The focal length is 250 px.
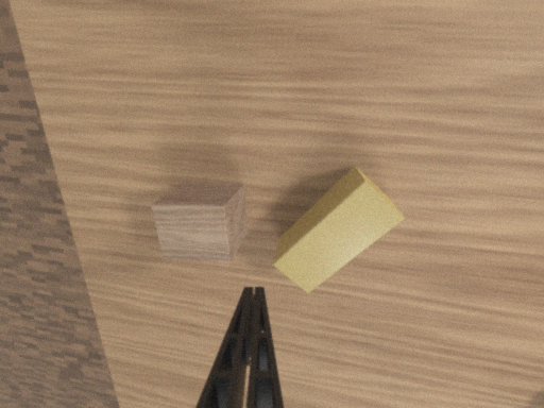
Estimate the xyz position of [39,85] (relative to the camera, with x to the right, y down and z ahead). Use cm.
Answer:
(-17.7, -9.0, 19.1)

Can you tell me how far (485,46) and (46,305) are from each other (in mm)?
2178

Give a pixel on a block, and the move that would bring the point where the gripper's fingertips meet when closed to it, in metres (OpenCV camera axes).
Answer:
(335, 231), offset (0.047, -0.029, 0.034)

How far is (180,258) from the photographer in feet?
0.554

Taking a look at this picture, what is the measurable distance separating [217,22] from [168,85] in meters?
0.053

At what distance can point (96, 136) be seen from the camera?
0.199m

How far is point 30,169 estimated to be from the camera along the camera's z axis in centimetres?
118.9

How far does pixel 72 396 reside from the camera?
74.12 inches

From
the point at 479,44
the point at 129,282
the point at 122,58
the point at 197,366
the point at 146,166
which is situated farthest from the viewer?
the point at 197,366

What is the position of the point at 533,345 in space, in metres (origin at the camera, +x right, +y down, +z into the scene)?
(0.215, 0.116, 0.205)

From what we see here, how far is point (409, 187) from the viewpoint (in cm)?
17.5

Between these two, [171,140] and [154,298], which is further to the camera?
[154,298]

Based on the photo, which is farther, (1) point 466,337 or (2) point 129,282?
(2) point 129,282

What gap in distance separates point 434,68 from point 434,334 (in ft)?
0.687

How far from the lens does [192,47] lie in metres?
0.165

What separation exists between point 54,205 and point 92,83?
142.8 cm

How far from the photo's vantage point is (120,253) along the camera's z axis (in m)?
0.240

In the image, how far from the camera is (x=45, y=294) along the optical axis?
150.5cm
